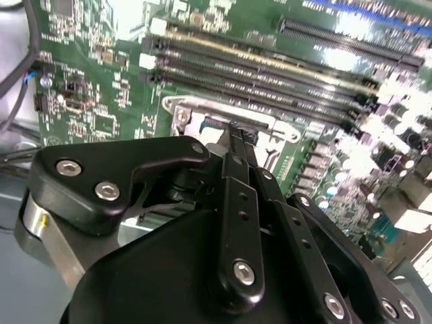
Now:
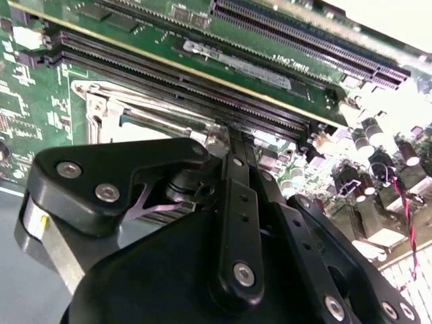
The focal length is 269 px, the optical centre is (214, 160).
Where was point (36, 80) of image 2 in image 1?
[133, 102]
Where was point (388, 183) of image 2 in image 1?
[425, 151]
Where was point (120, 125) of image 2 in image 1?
[200, 131]
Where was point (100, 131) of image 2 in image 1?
hidden
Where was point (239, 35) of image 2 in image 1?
[297, 48]
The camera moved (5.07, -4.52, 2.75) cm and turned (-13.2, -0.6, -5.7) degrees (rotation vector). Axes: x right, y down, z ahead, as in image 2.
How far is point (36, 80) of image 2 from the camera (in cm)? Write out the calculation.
Match in image 1: (133, 102)
Lens distortion: small
Without the rotation = (133, 102) rotated by (13.2, 0.6, 5.7) degrees = (139, 24)
Disparity in x = 139 - 36 = 103 px
Pixels from centre = 139 - 214 = -75 px
Depth = (focal length · move right - pixels from centre · move ahead) / disparity = (269 · 5.07 - (-75) · 2.75) / 103 = (1363.83 - (-206.25)) / 103 = 1570.08 / 103 = 15.2 cm
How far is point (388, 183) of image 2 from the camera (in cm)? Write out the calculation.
Match in image 1: (425, 151)
Lens distortion: small
Without the rotation = (425, 151) rotated by (13.2, 0.6, 5.7) degrees = (438, 109)
Disparity in y = 109 - 183 = -74 px
Pixels from centre = 109 - 160 = -51 px
Depth = (focal length · move down - pixels from centre · move ahead) / disparity = (269 · (-4.52) - (-51) · 2.75) / (-74) = (-1215.88 - (-140.25)) / (-74) = -1075.63 / (-74) = 14.5 cm
